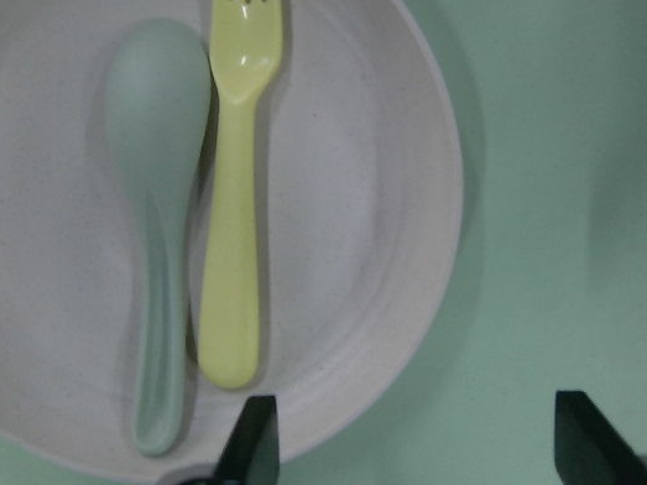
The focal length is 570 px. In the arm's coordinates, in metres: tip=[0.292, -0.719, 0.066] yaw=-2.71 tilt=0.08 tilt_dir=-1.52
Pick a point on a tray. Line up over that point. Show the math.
Tray: at (584, 31)
Going straight down, the gripper lands at: (401, 366)
Offset right in the image ≈ 0.070 m
Offset up in the image ≈ 0.121 m
Image right, in the arm's axes = (cos(yaw), sin(yaw)) = (cos(-2.71), sin(-2.71)) = (-0.908, -0.418)
Image up, in the arm's axes = (-sin(yaw), cos(yaw)) = (0.418, -0.908)
Move = offset right * image right + offset up * image up = 0.070 * (-0.908, -0.418) + 0.121 * (0.418, -0.908) = (-0.013, -0.139) m
Target = tip + move = (0.292, -0.719) + (-0.013, -0.139) = (0.279, -0.858) m
Length of the move = sqrt((-0.013)^2 + (-0.139)^2) = 0.140 m
Already lined up (within 0.02 m)? 0.140 >= 0.02, so no
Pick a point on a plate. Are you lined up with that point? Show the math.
Plate: at (361, 167)
Going straight down, the gripper lands at: (401, 366)
Offset right in the image ≈ -0.013 m
Offset up in the image ≈ 0.073 m
Image right, in the arm's axes = (cos(yaw), sin(yaw)) = (cos(-2.71), sin(-2.71)) = (-0.908, -0.418)
Image up, in the arm's axes = (-sin(yaw), cos(yaw)) = (0.418, -0.908)
Move = offset right * image right + offset up * image up = -0.013 * (-0.908, -0.418) + 0.073 * (0.418, -0.908) = (0.042, -0.061) m
Target = tip + move = (0.292, -0.719) + (0.042, -0.061) = (0.334, -0.780) m
Length of the move = sqrt(0.042^2 + (-0.061)^2) = 0.074 m
Lined up (within 0.02 m)? 0.074 >= 0.02, so no
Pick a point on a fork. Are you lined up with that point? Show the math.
Fork: at (246, 31)
Going straight down, the gripper lands at: (401, 366)
Offset right in the image ≈ -0.052 m
Offset up in the image ≈ 0.120 m
Image right, in the arm's axes = (cos(yaw), sin(yaw)) = (cos(-2.71), sin(-2.71)) = (-0.908, -0.418)
Image up, in the arm's axes = (-sin(yaw), cos(yaw)) = (0.418, -0.908)
Move = offset right * image right + offset up * image up = -0.052 * (-0.908, -0.418) + 0.120 * (0.418, -0.908) = (0.097, -0.087) m
Target = tip + move = (0.292, -0.719) + (0.097, -0.087) = (0.389, -0.806) m
Length of the move = sqrt(0.097^2 + (-0.087)^2) = 0.130 m
Lined up (within 0.02 m)? 0.130 >= 0.02, so no
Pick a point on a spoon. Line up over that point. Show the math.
Spoon: at (158, 87)
Going straight down, the gripper lands at: (401, 366)
Offset right in the image ≈ -0.081 m
Offset up in the image ≈ 0.100 m
Image right, in the arm's axes = (cos(yaw), sin(yaw)) = (cos(-2.71), sin(-2.71)) = (-0.908, -0.418)
Image up, in the arm's axes = (-sin(yaw), cos(yaw)) = (0.418, -0.908)
Move = offset right * image right + offset up * image up = -0.081 * (-0.908, -0.418) + 0.100 * (0.418, -0.908) = (0.115, -0.057) m
Target = tip + move = (0.292, -0.719) + (0.115, -0.057) = (0.407, -0.776) m
Length of the move = sqrt(0.115^2 + (-0.057)^2) = 0.128 m
Already lined up (within 0.02 m)? 0.128 >= 0.02, so no
